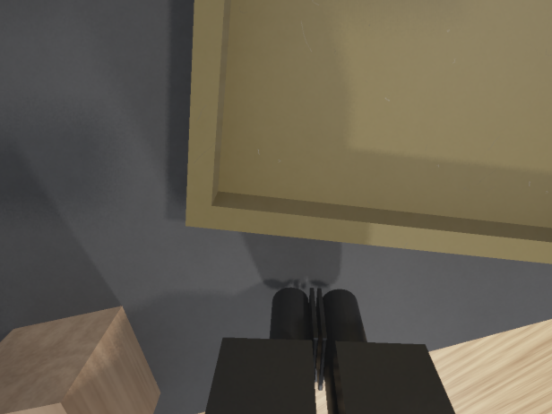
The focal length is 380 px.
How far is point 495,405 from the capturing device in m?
0.156

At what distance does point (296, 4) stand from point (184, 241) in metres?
0.080

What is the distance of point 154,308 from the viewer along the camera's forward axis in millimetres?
137

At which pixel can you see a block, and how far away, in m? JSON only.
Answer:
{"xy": [61, 387], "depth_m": 0.103}

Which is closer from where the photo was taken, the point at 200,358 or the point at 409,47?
the point at 409,47

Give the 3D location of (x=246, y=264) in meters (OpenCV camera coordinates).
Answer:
(-0.010, 0.020, 0.131)

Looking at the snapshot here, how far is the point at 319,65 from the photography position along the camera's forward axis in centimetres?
10.6

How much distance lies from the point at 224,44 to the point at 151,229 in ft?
0.210

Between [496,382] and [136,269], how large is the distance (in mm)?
147

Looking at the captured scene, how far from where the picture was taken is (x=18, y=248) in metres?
0.129

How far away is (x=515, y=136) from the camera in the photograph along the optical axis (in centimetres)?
11.3

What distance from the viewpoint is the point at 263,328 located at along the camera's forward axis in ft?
0.461

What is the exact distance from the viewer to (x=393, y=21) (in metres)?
0.102

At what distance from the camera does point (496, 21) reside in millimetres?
102

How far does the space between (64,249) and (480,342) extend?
0.156 meters

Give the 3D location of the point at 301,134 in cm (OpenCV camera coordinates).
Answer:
(0.8, -2.2, 11.3)
